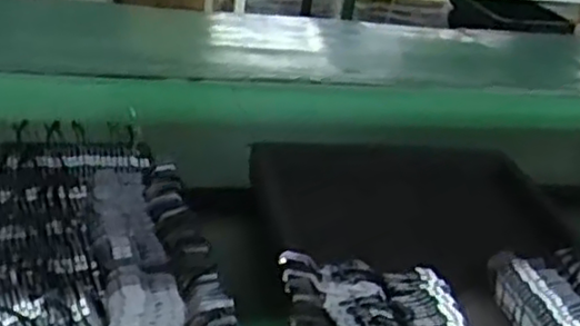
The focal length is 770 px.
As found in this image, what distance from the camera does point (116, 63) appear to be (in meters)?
2.117

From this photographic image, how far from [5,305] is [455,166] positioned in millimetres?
451

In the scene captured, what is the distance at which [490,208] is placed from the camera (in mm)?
757

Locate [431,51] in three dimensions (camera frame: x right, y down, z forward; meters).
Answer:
(0.254, -0.197, 1.379)

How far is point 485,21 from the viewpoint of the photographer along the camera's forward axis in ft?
7.024

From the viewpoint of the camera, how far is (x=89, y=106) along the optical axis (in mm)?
989

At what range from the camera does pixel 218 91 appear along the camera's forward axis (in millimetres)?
988

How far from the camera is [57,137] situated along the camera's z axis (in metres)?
0.713

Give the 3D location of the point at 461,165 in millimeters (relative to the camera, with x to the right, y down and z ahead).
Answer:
(173, 3, 770)

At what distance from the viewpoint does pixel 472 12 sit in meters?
2.150

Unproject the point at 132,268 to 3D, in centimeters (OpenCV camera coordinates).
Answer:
(-11.7, 7.9, 57.0)

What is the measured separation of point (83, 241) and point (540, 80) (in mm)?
965

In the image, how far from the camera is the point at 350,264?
0.605 metres

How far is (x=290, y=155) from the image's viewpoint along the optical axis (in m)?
0.764
